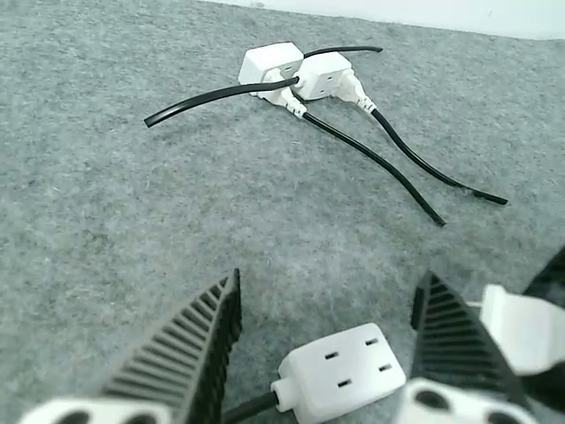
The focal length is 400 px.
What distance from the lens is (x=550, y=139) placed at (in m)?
0.402

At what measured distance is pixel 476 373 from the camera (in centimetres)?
8.7

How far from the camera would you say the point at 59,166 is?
221 mm

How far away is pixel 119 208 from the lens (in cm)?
21.4

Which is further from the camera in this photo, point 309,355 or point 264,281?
point 264,281

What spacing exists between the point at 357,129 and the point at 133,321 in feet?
0.729

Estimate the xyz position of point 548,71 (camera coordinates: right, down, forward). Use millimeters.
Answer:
(354, -187, 525)

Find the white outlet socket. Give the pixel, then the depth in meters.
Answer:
[340, 372], 0.169 meters

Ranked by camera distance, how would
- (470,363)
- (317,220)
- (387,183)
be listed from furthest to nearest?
(387,183), (317,220), (470,363)

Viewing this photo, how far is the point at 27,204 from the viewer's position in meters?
0.201

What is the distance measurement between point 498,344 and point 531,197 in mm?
282

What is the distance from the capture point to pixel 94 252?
0.194 meters

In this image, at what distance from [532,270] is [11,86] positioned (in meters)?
0.361

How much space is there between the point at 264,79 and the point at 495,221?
0.199 m

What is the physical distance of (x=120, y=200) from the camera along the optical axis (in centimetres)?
21.8

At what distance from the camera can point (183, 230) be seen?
215 millimetres

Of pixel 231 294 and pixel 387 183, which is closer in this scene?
pixel 231 294

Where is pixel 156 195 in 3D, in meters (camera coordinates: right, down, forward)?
(-0.071, -0.010, 0.226)
